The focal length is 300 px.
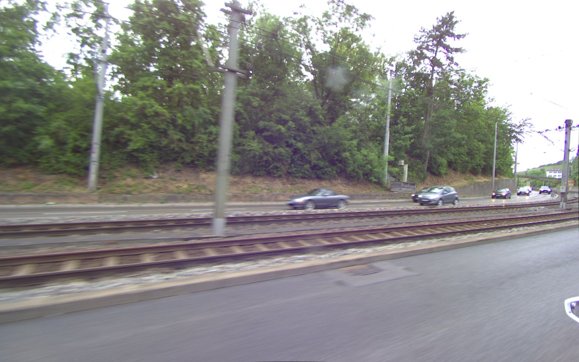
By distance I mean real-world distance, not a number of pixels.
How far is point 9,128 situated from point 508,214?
26.1m

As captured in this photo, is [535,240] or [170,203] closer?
[535,240]

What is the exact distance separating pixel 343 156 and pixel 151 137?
15.9 meters

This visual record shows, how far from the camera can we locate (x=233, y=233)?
854 cm

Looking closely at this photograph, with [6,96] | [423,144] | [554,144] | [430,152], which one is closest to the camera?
[6,96]

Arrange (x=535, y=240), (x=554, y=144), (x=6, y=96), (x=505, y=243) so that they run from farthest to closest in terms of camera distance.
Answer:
(x=554, y=144) → (x=6, y=96) → (x=535, y=240) → (x=505, y=243)

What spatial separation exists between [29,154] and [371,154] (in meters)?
24.7

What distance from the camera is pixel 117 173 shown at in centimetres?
1826

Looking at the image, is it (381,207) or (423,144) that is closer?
(381,207)

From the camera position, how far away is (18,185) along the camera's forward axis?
1536cm

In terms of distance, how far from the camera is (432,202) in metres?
20.4

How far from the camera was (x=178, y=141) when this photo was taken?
2008 cm

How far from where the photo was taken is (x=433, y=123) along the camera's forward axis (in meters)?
34.4

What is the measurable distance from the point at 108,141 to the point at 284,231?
16577mm

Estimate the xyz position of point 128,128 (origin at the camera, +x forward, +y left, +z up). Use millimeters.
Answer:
(18343, 10083, 3222)

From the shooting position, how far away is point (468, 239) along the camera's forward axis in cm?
788

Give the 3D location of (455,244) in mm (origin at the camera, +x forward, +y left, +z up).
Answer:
(7434, -4101, -1479)

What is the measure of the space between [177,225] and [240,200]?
1118 cm

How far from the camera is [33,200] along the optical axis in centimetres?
1527

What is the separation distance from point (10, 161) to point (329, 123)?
890 inches

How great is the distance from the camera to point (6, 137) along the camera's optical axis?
52.4 ft

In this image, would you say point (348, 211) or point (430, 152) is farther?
point (430, 152)

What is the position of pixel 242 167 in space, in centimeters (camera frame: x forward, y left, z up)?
(2277, 378, 116)
